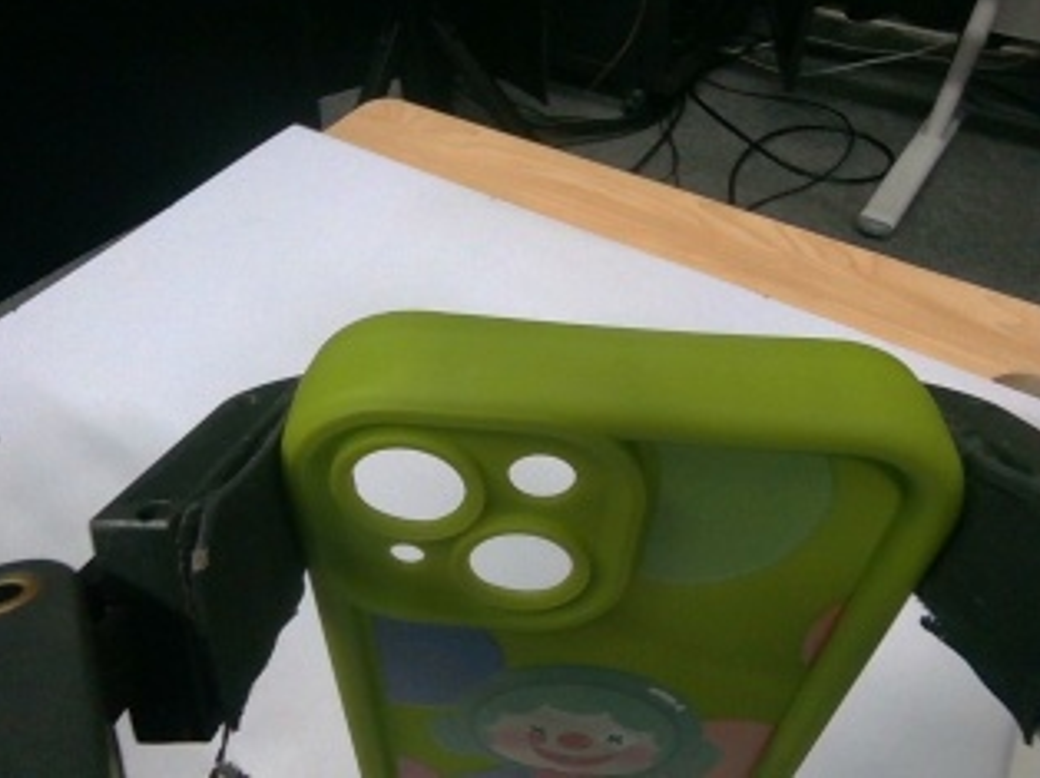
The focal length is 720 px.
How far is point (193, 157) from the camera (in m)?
1.178
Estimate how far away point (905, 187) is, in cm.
144.5
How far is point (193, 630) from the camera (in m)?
0.065
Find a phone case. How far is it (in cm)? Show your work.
Pixel: (627, 518)
Edges: (306, 546), (938, 546)
Span in pixels = 938 - 306 = 632 px
Physical span ≈ 7.0 cm
Distance from the camera = focal length × physical span / span in pixels = 720 × 7.0 / 632 = 8.0 cm
